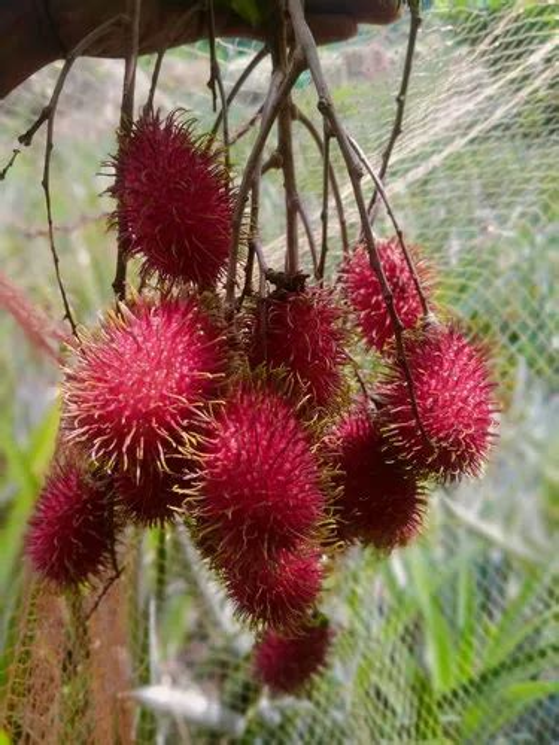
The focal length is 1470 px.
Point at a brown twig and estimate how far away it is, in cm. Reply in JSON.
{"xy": [49, 148], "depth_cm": 53.8}
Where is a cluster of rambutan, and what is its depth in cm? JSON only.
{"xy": [251, 411], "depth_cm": 46.6}
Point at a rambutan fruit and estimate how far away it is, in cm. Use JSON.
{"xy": [173, 200], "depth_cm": 48.6}
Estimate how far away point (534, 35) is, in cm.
75.9
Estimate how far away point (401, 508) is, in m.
0.535
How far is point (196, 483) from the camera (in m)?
0.463
